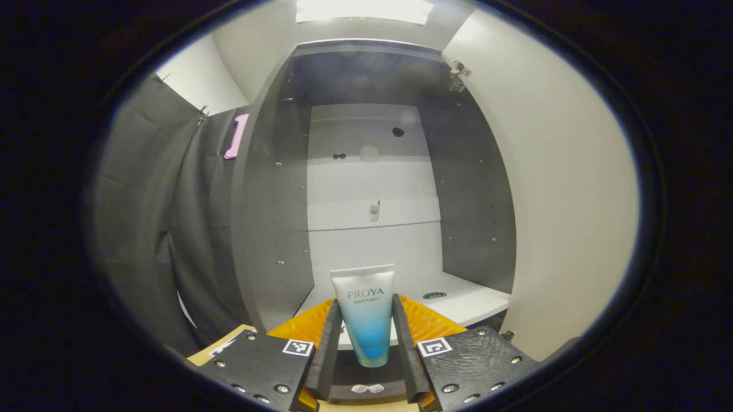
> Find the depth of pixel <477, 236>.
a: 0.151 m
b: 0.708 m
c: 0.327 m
c
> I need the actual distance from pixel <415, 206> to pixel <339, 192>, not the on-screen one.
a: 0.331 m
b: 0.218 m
b
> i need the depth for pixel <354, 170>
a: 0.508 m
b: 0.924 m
a
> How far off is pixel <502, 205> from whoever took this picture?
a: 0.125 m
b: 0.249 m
b
